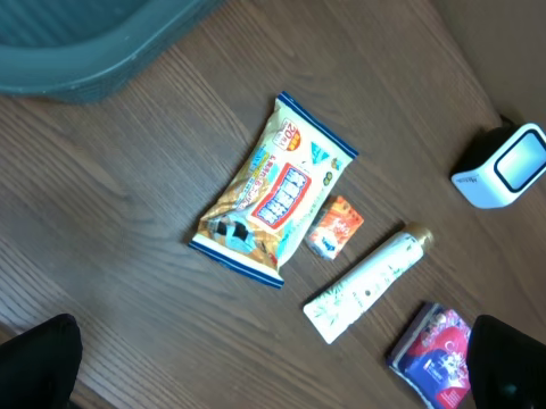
The lateral move that lines the hand up with the snack bag at [255, 223] is 0.016 m left.
With respect to the fingers, the orange packet is located on the right.
The fingertips would draw even with the snack bag at [255, 223] after a forward move of 0.334 m.
